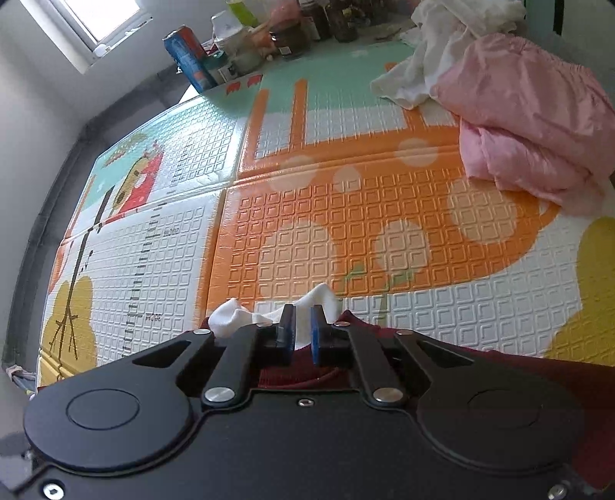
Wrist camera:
Input: Camera distance of point column 288, row 94?
Output: 39.4 cm.
Input: For point column 463, row 449 and point column 274, row 232, which is farther from the camera?
Output: Point column 274, row 232.
Input: Along the viewing direction, how far away is point column 433, row 480?
Output: 3.2 cm.
Input: Camera-to-point column 531, row 344 range?
Output: 16.1 cm.
Input: Checking: how far is point column 107, row 414 from my camera right now?
Output: 4.1 cm.
Input: How far is point column 376, row 368 from point column 531, row 344?
Output: 18.6 cm.
